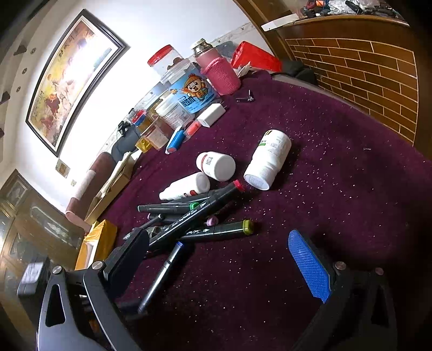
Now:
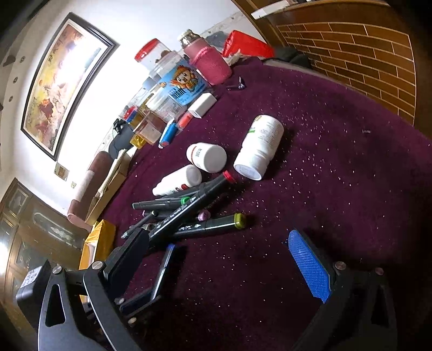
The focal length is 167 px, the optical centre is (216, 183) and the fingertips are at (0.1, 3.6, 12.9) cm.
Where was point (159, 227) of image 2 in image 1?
[166, 230]
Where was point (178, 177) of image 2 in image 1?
[187, 183]
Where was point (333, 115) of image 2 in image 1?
[338, 133]
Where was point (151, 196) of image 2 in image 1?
[156, 200]
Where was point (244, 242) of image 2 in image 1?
[251, 247]
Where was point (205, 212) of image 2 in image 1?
[213, 218]
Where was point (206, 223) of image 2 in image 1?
[214, 228]
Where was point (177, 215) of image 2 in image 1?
[186, 219]
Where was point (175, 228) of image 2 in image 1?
[183, 232]
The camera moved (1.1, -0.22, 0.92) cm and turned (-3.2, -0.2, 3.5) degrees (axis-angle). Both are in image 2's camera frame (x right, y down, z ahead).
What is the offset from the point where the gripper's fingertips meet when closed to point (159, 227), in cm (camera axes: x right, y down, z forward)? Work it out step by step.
In image 1: (166, 230)
Lens distortion: too large to triangulate
Depth ≈ 17.8 cm
Right of the camera ≈ -6.6 cm
Down from the camera ≈ 5.1 cm
Offset = (right, down, depth) - fingertips = (-6.6, 5.1, 17.8) - (0.1, 3.6, 12.9) = (-6.7, 1.5, 4.9) cm
Is that point where the fingertips would close? no
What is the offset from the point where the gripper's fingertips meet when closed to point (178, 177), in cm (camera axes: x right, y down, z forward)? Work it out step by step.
In image 1: (187, 183)
Lens distortion: small
Without the rotation = (187, 183) rotated by (3.2, 0.2, -3.5) degrees = (187, 175)
Shift in x = 187 - 178 = 9 px, too small to triangulate
Depth ≈ 21.3 cm
Right of the camera = (x - centre x) × depth / focal length = (178 - 216) × 21.3 / 167 = -4.8 cm
Down from the camera = (y - centre y) × depth / focal length = (177 - 183) × 21.3 / 167 = -0.8 cm
Offset = (right, down, depth) - fingertips = (-4.8, -0.8, 21.3) - (0.1, 3.6, 12.9) = (-4.9, -4.4, 8.4) cm
Is that point where the fingertips would close? no
